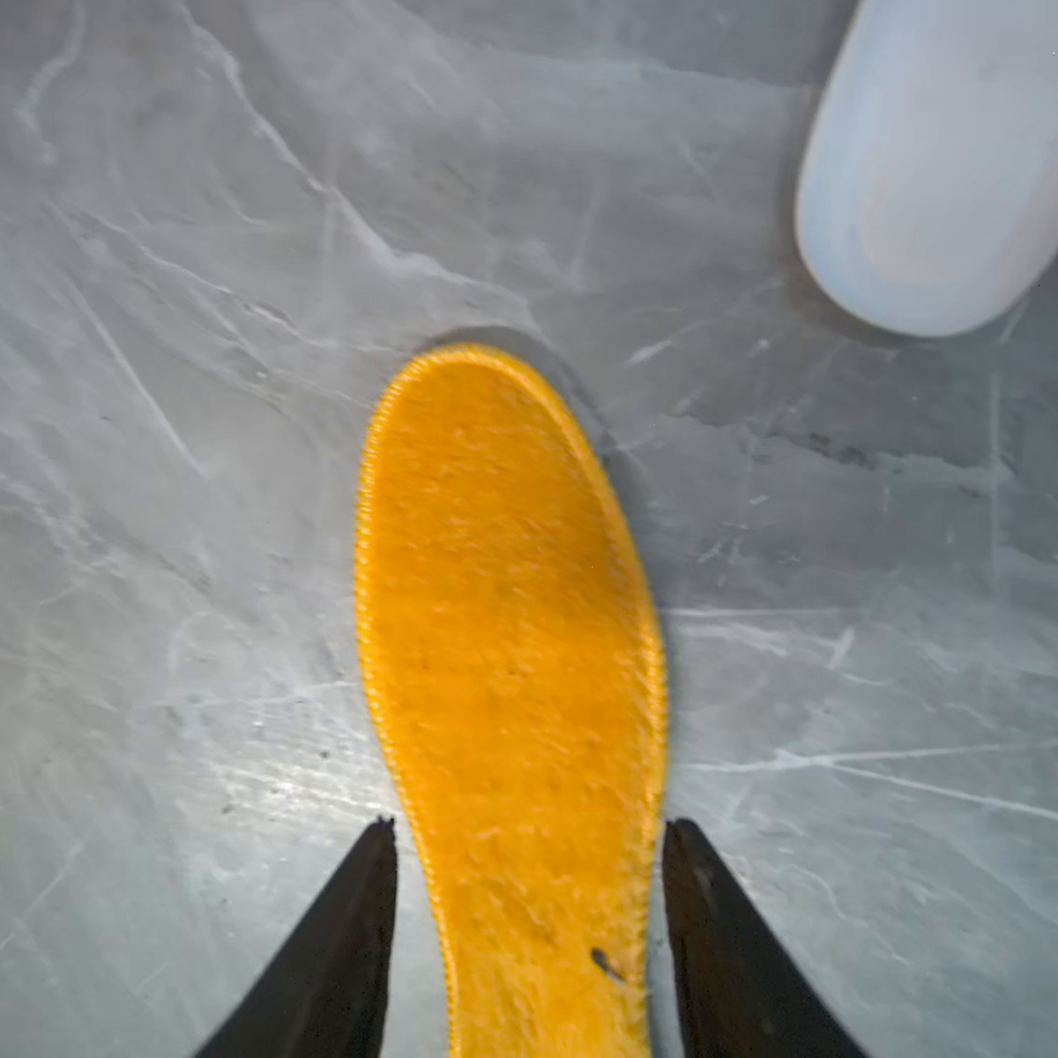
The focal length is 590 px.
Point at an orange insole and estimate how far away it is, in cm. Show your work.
Location: (504, 607)
Edges: (374, 718), (665, 690)
Span in pixels = sqrt((665 - 374)^2 + (718 - 690)^2) = 292 px
Physical span: about 7.9 cm
Distance from the camera = focal length * physical span / span in pixels = 590 * 7.9 / 292 = 16.0 cm
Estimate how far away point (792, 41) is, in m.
0.15
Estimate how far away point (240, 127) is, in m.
0.16
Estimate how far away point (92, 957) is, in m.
0.18
